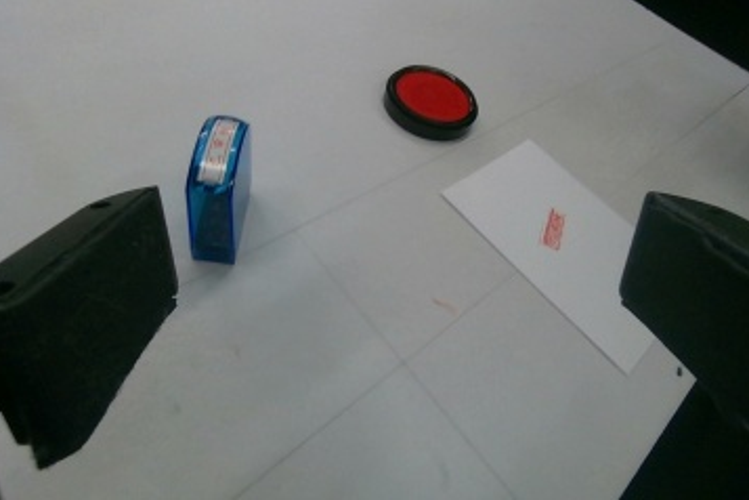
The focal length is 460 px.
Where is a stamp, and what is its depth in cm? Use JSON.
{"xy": [217, 190], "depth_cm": 19.0}
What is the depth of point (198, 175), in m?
0.190
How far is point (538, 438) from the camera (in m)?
0.214
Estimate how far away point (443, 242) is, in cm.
26.8
